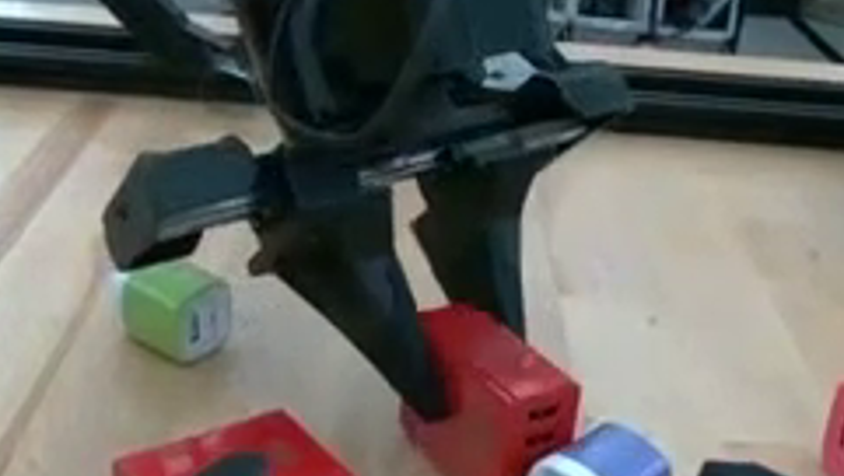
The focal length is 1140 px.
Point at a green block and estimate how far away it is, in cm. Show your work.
Pixel: (176, 309)
Opposite edges: (120, 313), (229, 313)
Size in pixels = 229 - 120 = 109 px
Actual size ≈ 4.0 cm
Depth = focal length * actual size / size in pixels = 1140 * 4.0 / 109 = 41.8 cm
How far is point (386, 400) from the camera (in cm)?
40.5
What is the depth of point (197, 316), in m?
0.41
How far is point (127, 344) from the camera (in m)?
0.42
